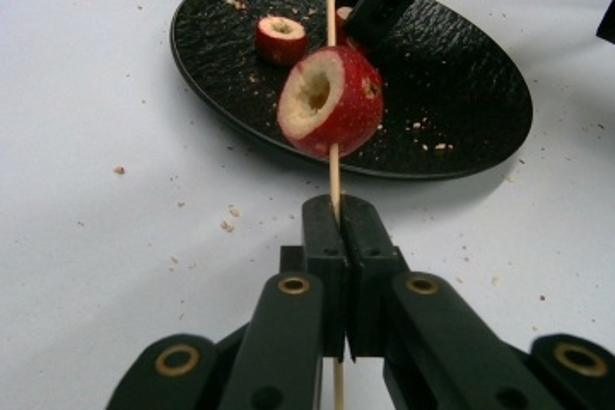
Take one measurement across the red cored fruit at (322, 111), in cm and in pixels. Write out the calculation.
Actual size ≈ 2.7 cm
Opposite edges: (291, 143), (370, 64)
Apparent size = √((370 - 291)² + (143 - 64)²) = 112 px
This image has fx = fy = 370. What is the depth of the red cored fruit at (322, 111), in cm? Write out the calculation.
Distance = focal length × actual size / apparent size = 370 × 2.7 / 112 = 8.9 cm
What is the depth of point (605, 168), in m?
0.222
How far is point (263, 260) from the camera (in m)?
0.147
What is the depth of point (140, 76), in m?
0.203
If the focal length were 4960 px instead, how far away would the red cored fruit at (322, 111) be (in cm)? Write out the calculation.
Distance = focal length × actual size / apparent size = 4960 × 2.7 / 112 = 119.6 cm
